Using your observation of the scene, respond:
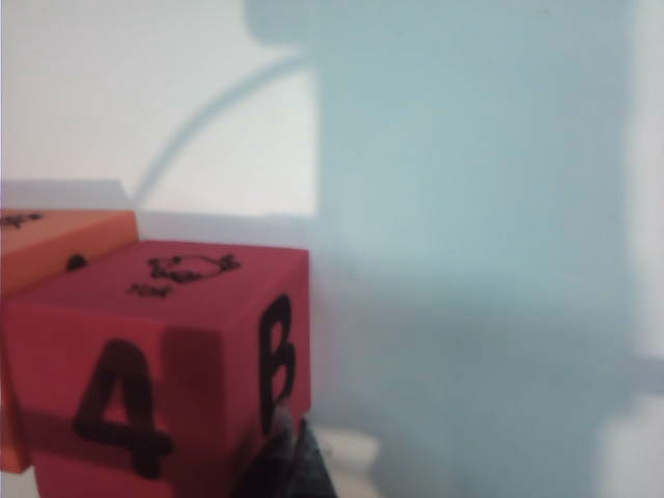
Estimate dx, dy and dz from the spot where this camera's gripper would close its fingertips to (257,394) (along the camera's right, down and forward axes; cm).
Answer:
(-0.9, -0.5, 0.7)

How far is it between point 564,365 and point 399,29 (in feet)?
0.309

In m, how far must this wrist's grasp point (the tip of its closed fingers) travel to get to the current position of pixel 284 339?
0.026

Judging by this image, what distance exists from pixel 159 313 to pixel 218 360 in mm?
15

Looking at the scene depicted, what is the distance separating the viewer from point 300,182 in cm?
12.6

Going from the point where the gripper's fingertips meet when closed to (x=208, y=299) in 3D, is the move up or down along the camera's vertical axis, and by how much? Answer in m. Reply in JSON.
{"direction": "up", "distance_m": 0.026}

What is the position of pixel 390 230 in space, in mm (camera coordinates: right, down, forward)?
(14, -4, 124)

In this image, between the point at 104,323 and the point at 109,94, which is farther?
the point at 109,94

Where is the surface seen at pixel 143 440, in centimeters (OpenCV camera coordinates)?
(-4.0, 3.9, 9.7)

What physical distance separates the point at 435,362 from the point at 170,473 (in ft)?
0.237

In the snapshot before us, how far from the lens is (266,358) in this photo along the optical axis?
4.18 inches

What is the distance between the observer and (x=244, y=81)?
12.2 centimetres

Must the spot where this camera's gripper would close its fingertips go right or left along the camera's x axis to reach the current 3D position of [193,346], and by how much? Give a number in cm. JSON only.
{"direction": "left", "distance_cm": 1.8}

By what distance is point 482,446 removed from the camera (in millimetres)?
136

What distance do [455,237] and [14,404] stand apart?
0.109 meters

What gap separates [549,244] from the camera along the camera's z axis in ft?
0.381

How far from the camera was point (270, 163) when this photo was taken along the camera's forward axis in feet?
0.416

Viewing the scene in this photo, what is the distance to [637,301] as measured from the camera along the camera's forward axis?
0.377 ft

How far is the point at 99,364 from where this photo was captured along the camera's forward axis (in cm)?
9.4

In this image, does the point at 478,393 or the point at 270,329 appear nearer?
the point at 270,329

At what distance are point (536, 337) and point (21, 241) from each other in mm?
128

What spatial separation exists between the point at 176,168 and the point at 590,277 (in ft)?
0.370

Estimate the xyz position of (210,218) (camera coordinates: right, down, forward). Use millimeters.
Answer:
(-37, -8, 136)

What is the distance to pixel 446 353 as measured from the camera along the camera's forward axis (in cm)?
13.0
